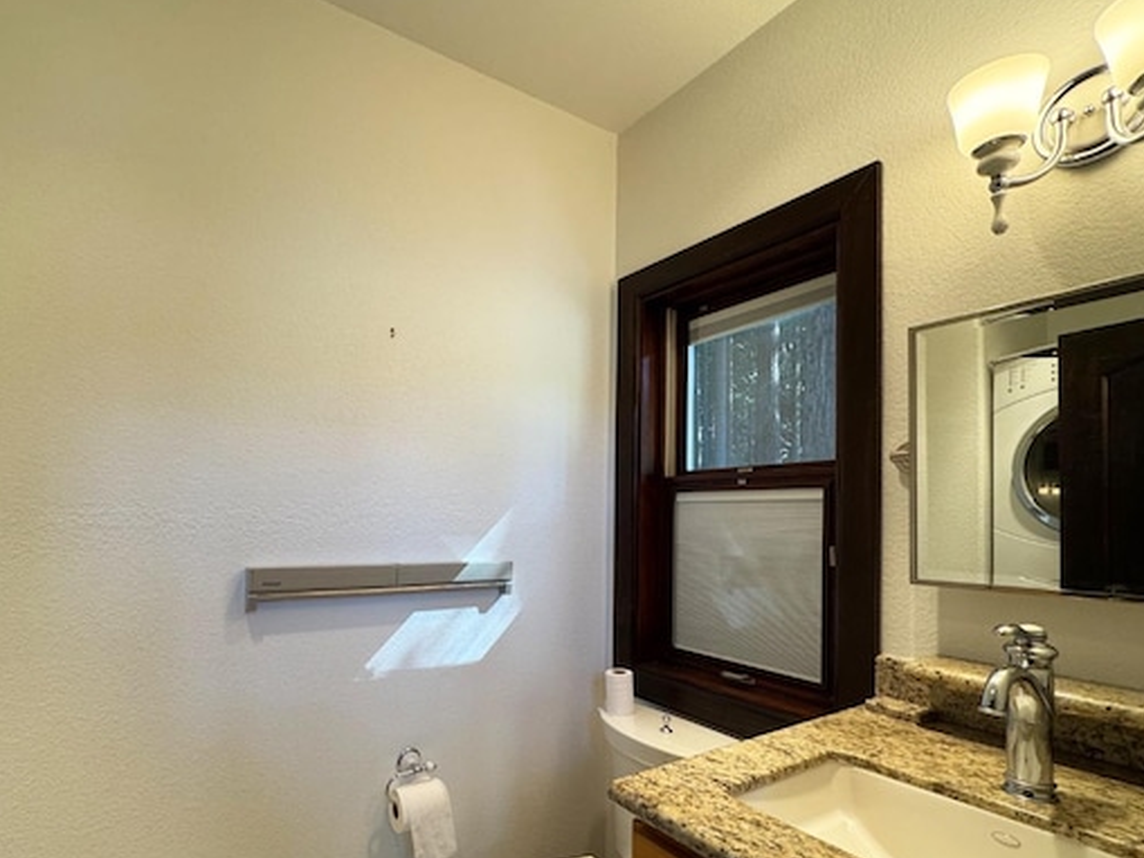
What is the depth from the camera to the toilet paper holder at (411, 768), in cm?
147.2
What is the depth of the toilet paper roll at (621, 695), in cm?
162.3
